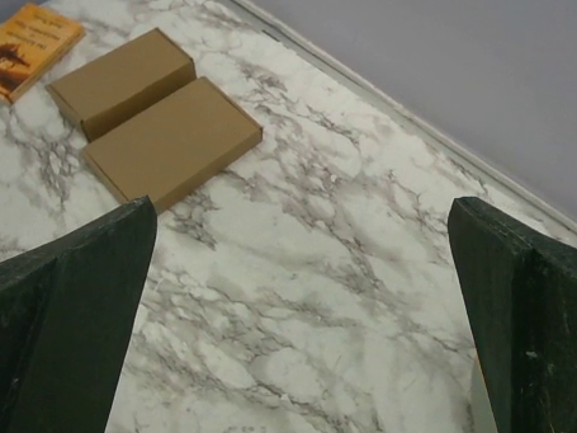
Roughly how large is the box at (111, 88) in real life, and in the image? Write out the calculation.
Real size ≈ 18.4 cm
Opposite edges: (65, 116), (179, 47)
Size in pixels = √((179 - 65)² + (116 - 47)²) = 133 px
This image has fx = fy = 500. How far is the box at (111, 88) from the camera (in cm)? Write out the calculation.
Distance = focal length · real size / size in pixels = 500 · 18.4 / 133 = 69.2 cm
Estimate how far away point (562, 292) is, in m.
0.083
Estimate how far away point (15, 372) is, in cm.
8.0
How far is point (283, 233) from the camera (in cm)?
63.8
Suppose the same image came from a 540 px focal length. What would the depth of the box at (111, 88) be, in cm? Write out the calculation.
Distance = focal length · real size / size in pixels = 540 · 18.4 / 133 = 74.7 cm
